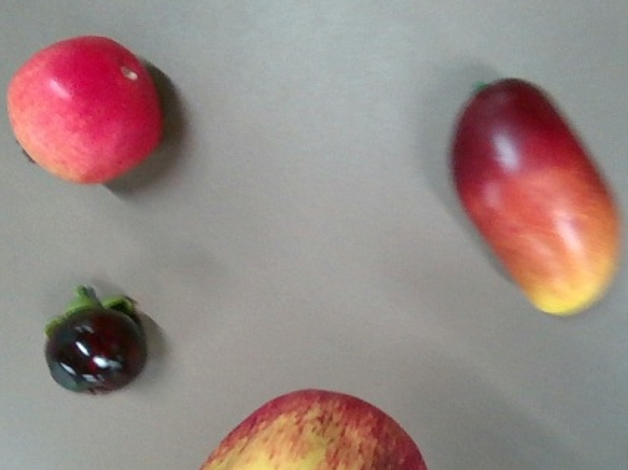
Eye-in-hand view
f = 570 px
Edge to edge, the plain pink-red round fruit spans 0.077 m.
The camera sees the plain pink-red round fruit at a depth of 0.286 m.
